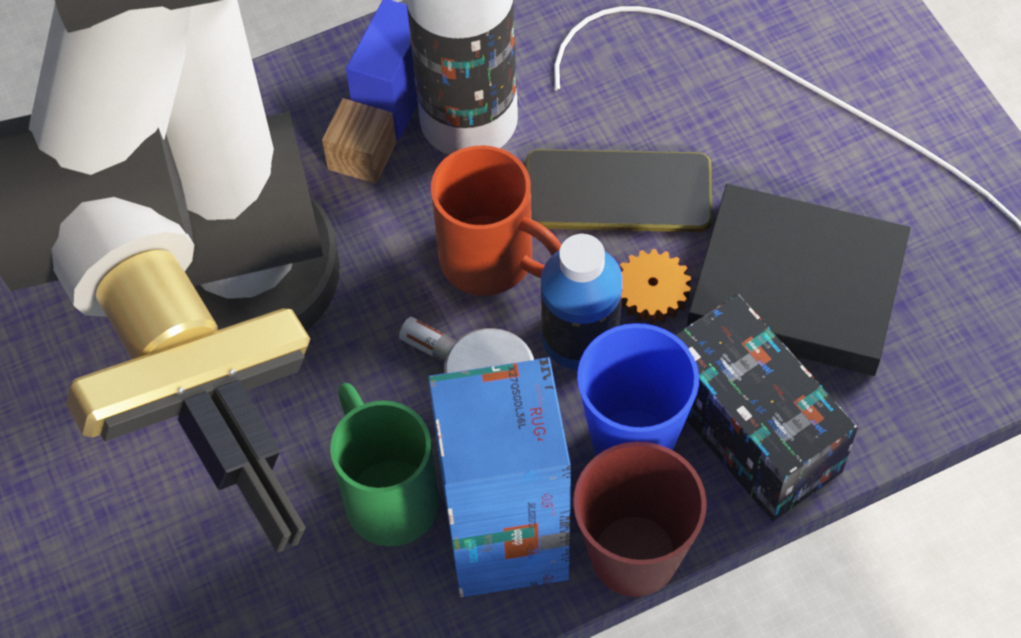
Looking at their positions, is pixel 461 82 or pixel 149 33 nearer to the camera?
pixel 149 33

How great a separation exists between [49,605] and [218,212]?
0.29m

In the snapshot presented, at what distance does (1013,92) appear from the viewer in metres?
2.56

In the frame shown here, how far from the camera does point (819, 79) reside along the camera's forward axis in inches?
56.00

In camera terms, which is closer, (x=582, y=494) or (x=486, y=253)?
(x=582, y=494)

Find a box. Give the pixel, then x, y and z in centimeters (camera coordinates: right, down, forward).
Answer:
(385, 65), at (-9.3, -18.8, 134.3)

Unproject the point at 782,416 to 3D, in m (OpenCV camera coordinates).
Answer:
(0.180, 0.065, 1.200)

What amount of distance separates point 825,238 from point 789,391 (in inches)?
6.40

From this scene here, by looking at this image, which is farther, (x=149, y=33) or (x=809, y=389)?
(x=809, y=389)

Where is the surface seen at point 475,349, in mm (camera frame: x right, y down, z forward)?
(-23, 20, 1189)

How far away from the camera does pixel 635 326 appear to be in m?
1.20

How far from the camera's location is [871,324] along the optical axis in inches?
50.69

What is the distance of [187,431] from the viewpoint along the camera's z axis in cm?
105.6

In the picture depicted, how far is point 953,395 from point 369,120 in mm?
474

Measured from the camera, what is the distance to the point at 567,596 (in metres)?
1.22

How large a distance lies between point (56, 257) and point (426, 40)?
1.085 ft

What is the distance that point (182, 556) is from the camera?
124.3 centimetres

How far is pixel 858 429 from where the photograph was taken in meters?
1.28
